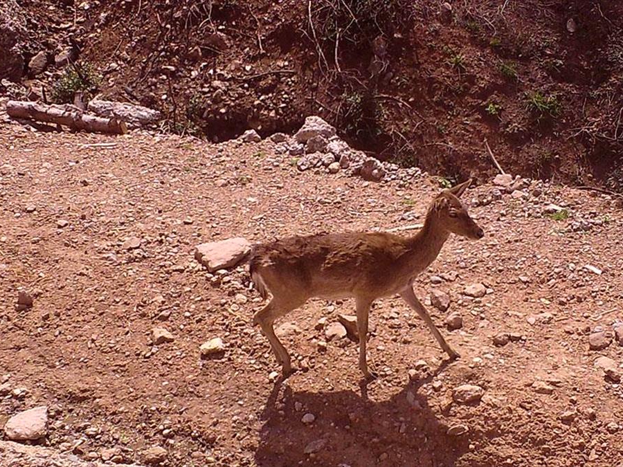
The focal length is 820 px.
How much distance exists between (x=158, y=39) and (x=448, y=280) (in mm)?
5610

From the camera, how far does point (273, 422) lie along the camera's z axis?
19.3 ft

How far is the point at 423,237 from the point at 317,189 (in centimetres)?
274

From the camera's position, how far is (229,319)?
668 cm

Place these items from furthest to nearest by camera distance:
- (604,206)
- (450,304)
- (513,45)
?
(513,45)
(604,206)
(450,304)

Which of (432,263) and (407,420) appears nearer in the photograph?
(407,420)

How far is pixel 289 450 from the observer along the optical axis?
574cm

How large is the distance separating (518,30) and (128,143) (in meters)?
5.20

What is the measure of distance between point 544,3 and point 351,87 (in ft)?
10.2

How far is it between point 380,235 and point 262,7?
5.67m

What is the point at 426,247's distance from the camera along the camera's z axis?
6.04 m

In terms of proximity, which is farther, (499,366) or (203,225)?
(203,225)

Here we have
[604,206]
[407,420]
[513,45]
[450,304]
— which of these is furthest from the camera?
[513,45]

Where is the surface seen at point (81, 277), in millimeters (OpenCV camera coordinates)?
(-2005, 380, 7213)

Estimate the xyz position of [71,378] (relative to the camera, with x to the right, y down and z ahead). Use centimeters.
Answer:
(-183, 111, 633)

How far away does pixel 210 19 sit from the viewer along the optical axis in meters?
10.7

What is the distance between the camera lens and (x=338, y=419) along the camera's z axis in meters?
5.86

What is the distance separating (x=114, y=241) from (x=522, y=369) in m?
3.84

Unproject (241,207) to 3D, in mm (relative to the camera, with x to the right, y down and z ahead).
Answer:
(-694, -263, 8210)

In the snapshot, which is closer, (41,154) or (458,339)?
(458,339)

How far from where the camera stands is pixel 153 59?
10.6m

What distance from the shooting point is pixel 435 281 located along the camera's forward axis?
23.5 feet

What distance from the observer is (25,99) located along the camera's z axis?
10.2 m
